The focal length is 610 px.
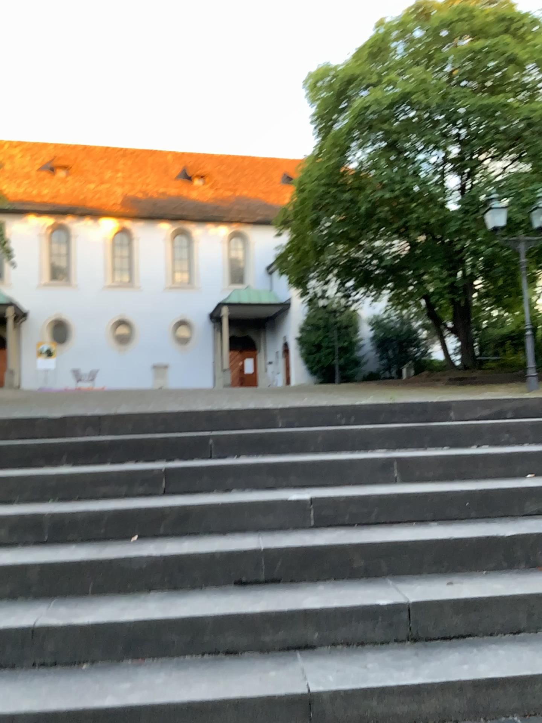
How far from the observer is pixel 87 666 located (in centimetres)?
213

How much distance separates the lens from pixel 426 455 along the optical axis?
3.39 metres

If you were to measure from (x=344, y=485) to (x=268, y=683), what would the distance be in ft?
4.40

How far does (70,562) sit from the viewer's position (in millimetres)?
2602

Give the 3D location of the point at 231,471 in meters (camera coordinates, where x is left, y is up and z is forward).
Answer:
(0.21, -0.65, 3.32)

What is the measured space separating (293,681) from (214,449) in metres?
1.73

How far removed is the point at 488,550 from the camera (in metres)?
2.65

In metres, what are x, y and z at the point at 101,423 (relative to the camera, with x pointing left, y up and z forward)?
(1.06, -0.44, 3.82)

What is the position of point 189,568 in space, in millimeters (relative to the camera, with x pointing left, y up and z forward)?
(341, -906, 2561)

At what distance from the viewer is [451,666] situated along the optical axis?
2027 mm

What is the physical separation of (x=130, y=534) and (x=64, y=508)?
15.6 inches

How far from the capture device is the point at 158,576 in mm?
2521

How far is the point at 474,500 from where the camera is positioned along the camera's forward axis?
300cm

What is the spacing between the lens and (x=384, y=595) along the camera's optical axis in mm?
2344

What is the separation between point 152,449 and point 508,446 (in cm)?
204

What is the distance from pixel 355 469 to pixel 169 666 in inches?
60.3

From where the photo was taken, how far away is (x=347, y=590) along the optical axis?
240 centimetres

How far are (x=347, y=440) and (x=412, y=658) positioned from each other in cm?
161
